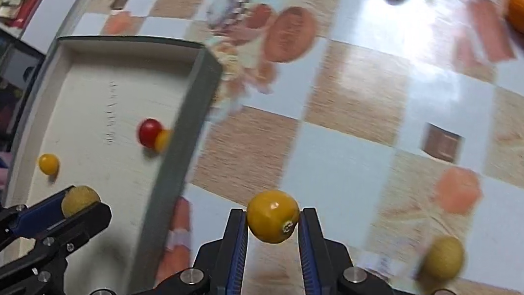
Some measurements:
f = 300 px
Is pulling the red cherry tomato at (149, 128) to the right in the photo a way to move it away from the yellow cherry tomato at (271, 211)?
no
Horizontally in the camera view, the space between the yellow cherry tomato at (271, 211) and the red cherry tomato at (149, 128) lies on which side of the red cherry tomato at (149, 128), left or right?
right
